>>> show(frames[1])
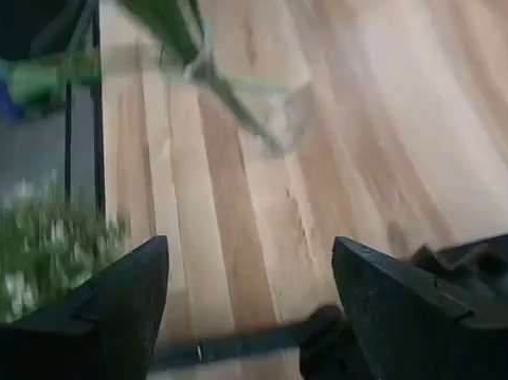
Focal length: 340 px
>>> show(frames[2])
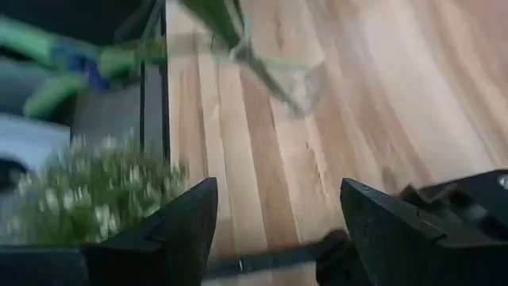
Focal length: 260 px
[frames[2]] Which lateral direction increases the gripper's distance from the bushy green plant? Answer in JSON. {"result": "right"}
